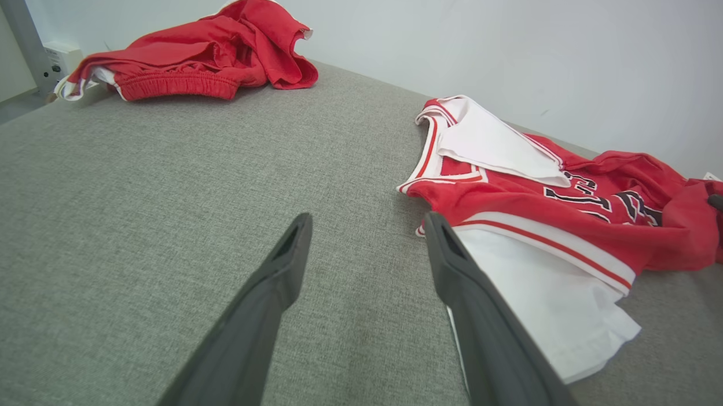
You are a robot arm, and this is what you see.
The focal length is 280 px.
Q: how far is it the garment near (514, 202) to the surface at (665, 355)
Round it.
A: 14 cm
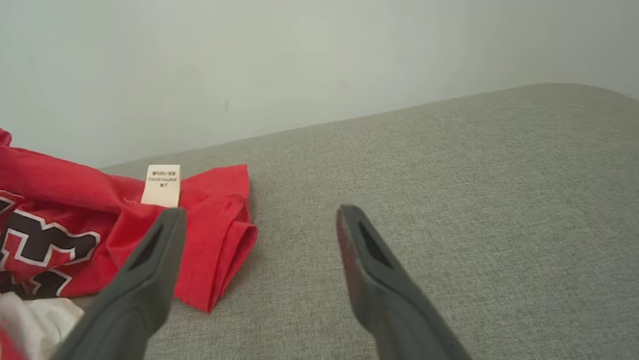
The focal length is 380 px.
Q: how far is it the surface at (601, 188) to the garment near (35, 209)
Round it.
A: 37 cm
